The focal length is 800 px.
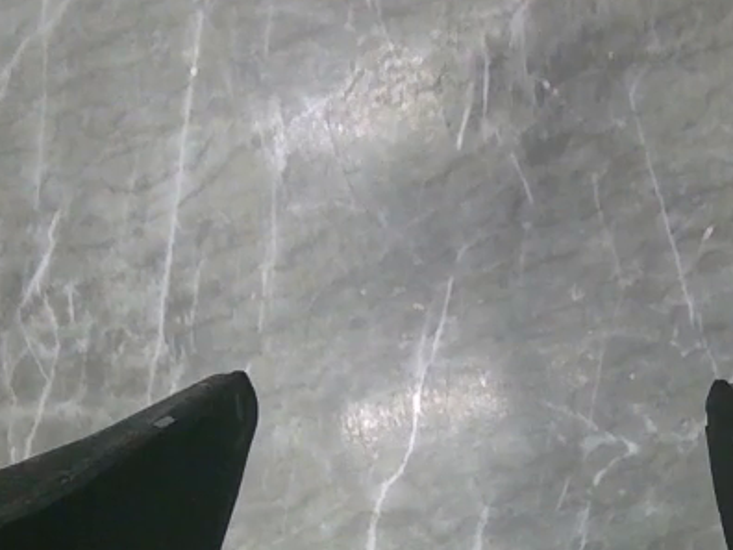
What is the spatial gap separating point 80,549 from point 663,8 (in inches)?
10.21

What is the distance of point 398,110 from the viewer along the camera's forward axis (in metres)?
0.297

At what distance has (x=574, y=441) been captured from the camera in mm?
315

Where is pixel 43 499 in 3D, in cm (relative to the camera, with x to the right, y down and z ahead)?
(-3.4, 2.4, 9.2)

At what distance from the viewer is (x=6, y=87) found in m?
0.315

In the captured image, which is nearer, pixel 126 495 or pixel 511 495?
pixel 126 495

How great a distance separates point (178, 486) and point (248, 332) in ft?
0.661

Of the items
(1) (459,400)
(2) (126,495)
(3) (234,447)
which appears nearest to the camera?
(2) (126,495)

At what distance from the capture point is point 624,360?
30.5cm

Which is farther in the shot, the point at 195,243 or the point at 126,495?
the point at 195,243

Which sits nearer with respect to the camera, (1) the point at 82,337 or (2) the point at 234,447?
(2) the point at 234,447

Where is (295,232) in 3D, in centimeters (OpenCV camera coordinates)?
(-2.5, -1.6, 31.3)

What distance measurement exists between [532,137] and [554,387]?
0.324ft

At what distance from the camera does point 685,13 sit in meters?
0.275

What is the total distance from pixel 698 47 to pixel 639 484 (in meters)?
0.175

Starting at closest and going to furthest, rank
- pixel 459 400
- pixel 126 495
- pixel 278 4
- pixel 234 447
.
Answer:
pixel 126 495, pixel 234 447, pixel 278 4, pixel 459 400

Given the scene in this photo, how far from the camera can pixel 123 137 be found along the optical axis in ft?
1.028

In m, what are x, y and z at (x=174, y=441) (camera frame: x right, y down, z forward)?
(-0.027, 0.024, 0.121)

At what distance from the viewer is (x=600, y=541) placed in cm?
32.4

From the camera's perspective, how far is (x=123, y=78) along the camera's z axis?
0.308 metres

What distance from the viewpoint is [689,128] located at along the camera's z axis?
11.14 inches

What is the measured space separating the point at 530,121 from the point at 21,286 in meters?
0.204

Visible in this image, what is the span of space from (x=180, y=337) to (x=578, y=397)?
0.159m
